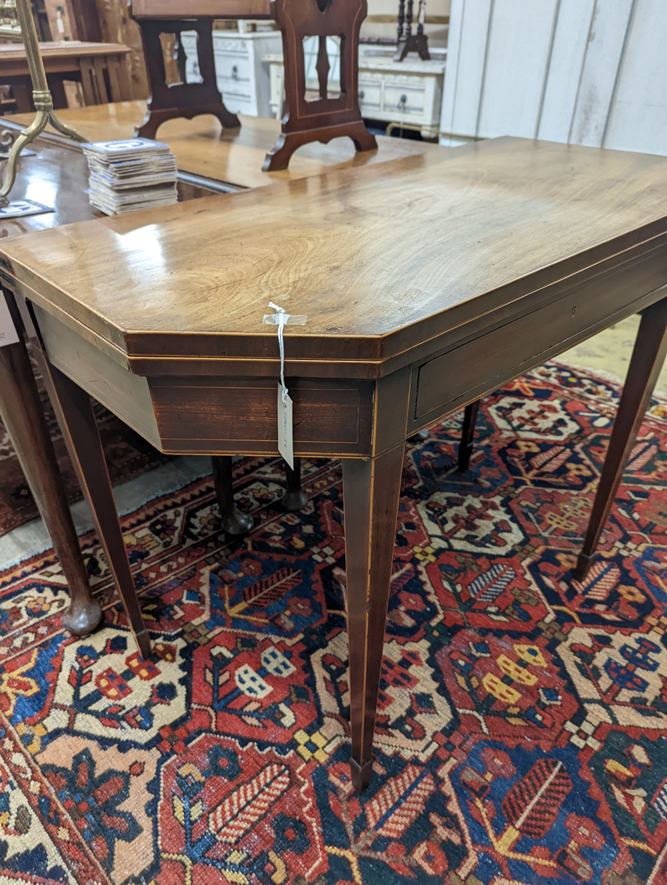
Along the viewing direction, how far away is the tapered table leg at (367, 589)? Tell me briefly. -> Roughly 129 cm.
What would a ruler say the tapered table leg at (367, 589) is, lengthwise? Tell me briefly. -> close to 53 cm
